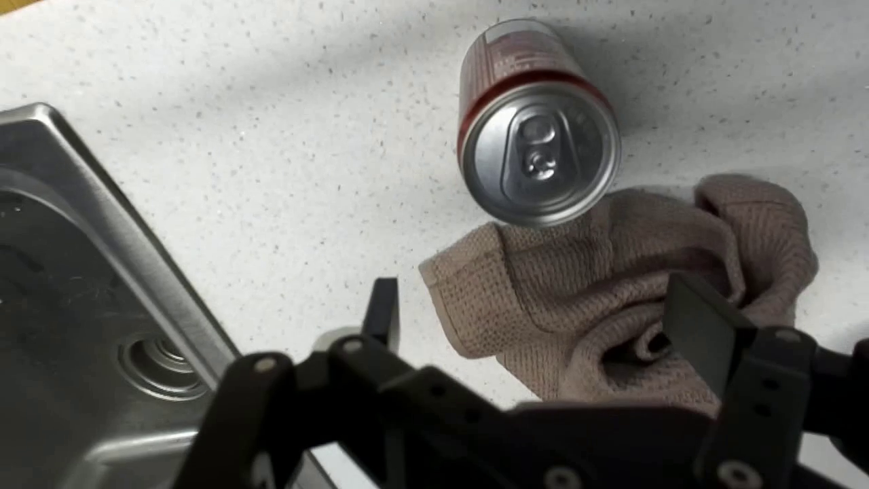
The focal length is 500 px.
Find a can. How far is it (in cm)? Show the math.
Pixel: (538, 147)
Opposite edges: (463, 175), (588, 81)
Size in the image = sqrt((588 - 463)^2 + (175 - 81)^2) = 156 px
Actual size ≈ 4.9 cm
Depth = focal length * actual size / size in the image = 500 * 4.9 / 156 = 15.7 cm
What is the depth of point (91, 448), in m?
0.657
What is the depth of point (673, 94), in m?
0.257
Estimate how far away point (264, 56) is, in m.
0.257
